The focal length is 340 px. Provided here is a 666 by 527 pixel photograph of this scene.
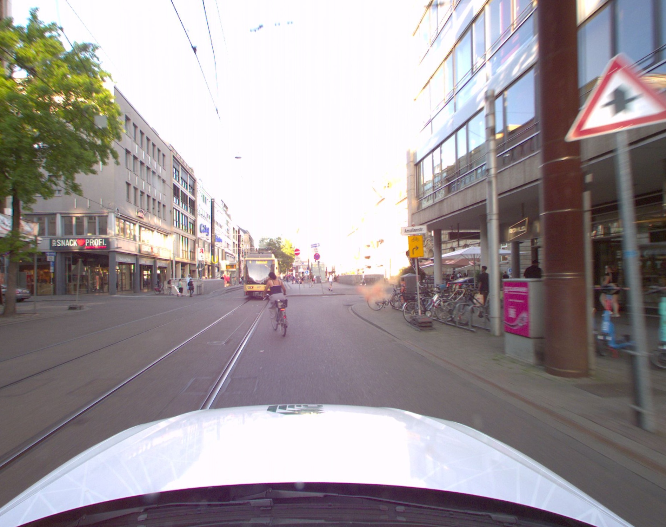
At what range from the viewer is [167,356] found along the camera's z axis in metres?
6.41

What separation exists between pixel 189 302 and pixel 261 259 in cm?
568

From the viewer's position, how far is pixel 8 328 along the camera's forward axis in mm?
9373

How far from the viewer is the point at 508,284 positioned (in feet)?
22.0

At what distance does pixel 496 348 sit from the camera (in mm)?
7377

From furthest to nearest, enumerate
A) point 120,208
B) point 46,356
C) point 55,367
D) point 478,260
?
point 478,260 → point 120,208 → point 46,356 → point 55,367

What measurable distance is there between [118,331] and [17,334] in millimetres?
2588

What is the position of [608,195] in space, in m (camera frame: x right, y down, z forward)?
(8.69, -2.12, 12.23)

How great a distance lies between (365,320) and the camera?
484 inches

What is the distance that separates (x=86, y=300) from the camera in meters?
24.8

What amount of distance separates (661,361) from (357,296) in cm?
2029

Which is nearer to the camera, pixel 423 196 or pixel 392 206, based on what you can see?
pixel 423 196

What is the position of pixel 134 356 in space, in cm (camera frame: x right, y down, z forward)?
(-402, 184, 634)

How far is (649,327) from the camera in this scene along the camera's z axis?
937cm

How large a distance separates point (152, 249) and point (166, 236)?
7.02 metres

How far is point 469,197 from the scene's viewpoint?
43.9 ft

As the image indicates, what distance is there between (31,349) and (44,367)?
2329 millimetres

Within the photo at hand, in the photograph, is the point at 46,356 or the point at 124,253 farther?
the point at 124,253

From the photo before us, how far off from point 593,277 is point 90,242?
33452 mm

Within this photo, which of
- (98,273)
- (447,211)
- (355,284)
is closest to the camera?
(447,211)

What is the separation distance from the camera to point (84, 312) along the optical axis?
14179mm

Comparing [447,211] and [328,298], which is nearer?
[447,211]

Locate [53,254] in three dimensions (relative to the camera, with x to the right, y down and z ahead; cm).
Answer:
(-2286, -70, 2510)
